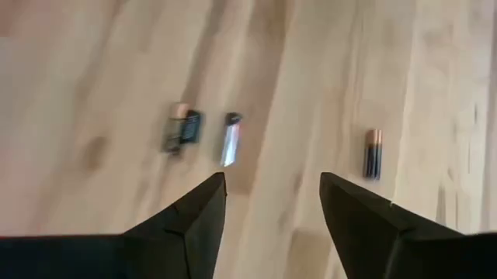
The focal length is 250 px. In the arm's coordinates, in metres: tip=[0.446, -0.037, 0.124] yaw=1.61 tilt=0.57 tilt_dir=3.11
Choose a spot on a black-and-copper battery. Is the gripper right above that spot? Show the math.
Black-and-copper battery: at (375, 134)
Going straight down, the gripper lands at: (258, 189)
Gap right in the image ≈ 0.116 m
Gap up in the image ≈ 0.054 m
Image right, in the arm's axes = (cos(yaw), sin(yaw)) = (cos(1.61), sin(1.61)) = (-0.039, 0.999)
Image up, in the arm's axes = (-sin(yaw), cos(yaw)) = (-0.999, -0.039)
Move = gap right · image right + gap up · image up = 0.116 · (-0.039, 0.999) + 0.054 · (-0.999, -0.039) = (-0.058, 0.114) m
Goal = tip + move = (0.446, -0.037) + (-0.058, 0.114) = (0.388, 0.077) m
Length of the move = √((-0.058)² + 0.114²) = 0.128 m
Lined up (within 0.02 m)? 0.128 ≥ 0.02, so no
